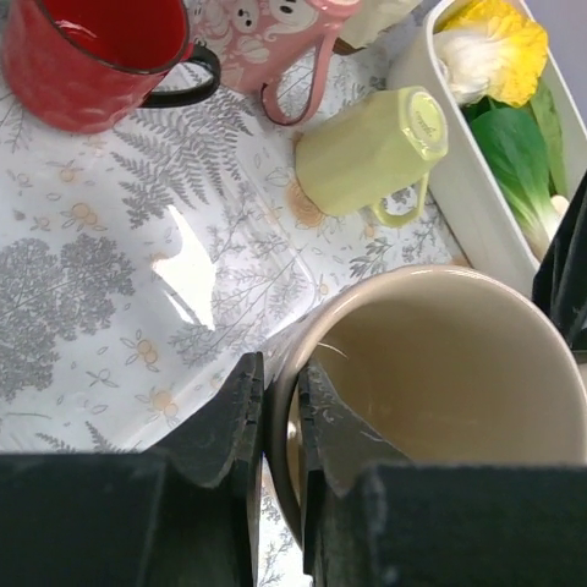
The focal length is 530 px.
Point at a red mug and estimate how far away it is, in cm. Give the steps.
Position in the image: (78, 91)
Edge pixels: (3, 66), (219, 66)
Size in the image = 219 - 3 = 216 px
Real size ≈ 12.5 cm
Distance = focal length * real size / size in the image = 530 * 12.5 / 216 = 30.7 cm
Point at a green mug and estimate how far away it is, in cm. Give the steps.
Position in the image: (371, 153)
Edge pixels: (313, 202), (446, 126)
Size in the image = sqrt((446 - 313)^2 + (202 - 126)^2) = 153 px
Real size ≈ 12.3 cm
Distance = focal length * real size / size in the image = 530 * 12.3 / 153 = 42.6 cm
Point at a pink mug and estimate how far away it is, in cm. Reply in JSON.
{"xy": [258, 33], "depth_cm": 37.2}
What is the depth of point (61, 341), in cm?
31.3
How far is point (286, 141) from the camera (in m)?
0.458
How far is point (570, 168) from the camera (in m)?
0.686
